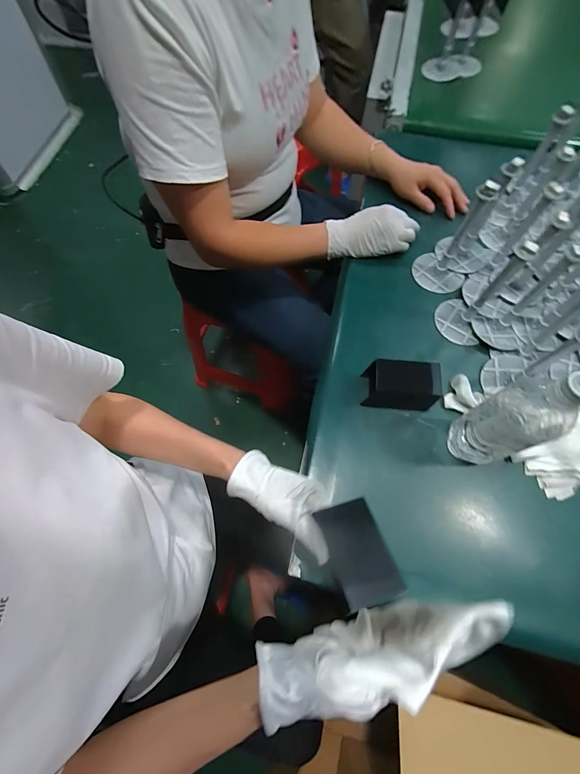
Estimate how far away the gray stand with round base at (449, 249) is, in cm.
51.6
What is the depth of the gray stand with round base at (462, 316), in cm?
48.0
